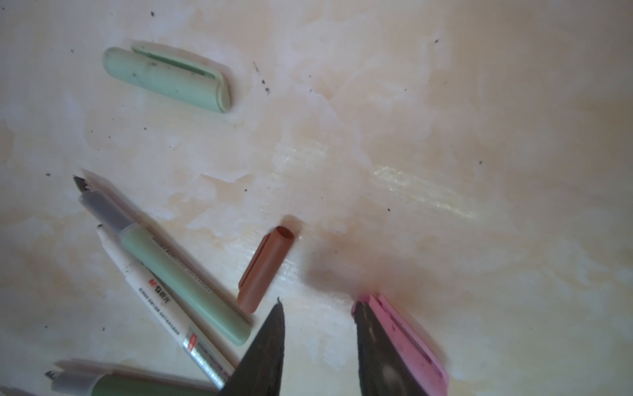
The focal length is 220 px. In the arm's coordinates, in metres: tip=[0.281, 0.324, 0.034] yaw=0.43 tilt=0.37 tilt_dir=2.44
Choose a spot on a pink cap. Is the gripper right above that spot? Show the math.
Pink cap: at (407, 336)
Spot straight below the gripper: (323, 288)
Error right in the image ≈ 0.041 m
Error up in the image ≈ -0.017 m
Image right, in the arm's axes = (cos(yaw), sin(yaw)) = (cos(0.43), sin(0.43)) = (0.909, 0.417)
Image up, in the arm's axes = (-sin(yaw), cos(yaw)) = (-0.417, 0.909)
Move = error right × image right + error up × image up = 0.041 × (0.909, 0.417) + (-0.017) × (-0.417, 0.909) = (0.044, 0.002) m
New position = tip + move = (0.281, 0.324) + (0.044, 0.002) = (0.325, 0.326) m
Distance to move = √(0.044² + 0.002²) = 0.044 m
Lined up (within 0.02 m)? 0.044 ≥ 0.02, so no
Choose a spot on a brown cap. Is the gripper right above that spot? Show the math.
Brown cap: at (265, 271)
Spot straight below the gripper: (323, 288)
Error right in the image ≈ -0.027 m
Error up in the image ≈ 0.011 m
Image right, in the arm's axes = (cos(yaw), sin(yaw)) = (cos(0.43), sin(0.43)) = (0.909, 0.417)
Image up, in the arm's axes = (-sin(yaw), cos(yaw)) = (-0.417, 0.909)
Move = error right × image right + error up × image up = -0.027 × (0.909, 0.417) + 0.011 × (-0.417, 0.909) = (-0.029, -0.001) m
New position = tip + move = (0.281, 0.324) + (-0.029, -0.001) = (0.252, 0.323) m
Distance to move = √((-0.029)² + (-0.001)²) = 0.029 m
Lined up (within 0.02 m)? 0.029 ≥ 0.02, so no
